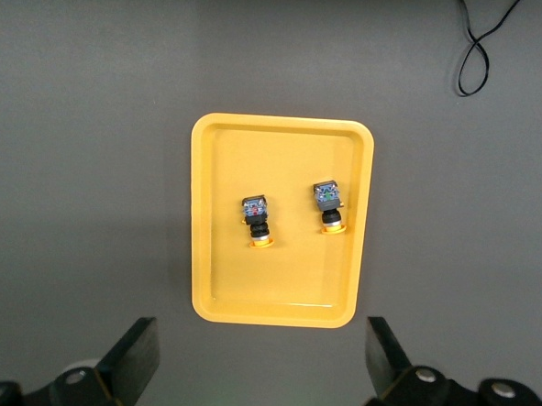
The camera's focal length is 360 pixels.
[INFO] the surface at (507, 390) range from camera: 9.2 cm
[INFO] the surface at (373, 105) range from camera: 52.2 cm
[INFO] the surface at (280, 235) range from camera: 57.3 cm
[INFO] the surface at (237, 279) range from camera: 59.3 cm
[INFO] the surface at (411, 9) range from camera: 49.0 cm
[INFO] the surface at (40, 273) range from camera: 60.7 cm
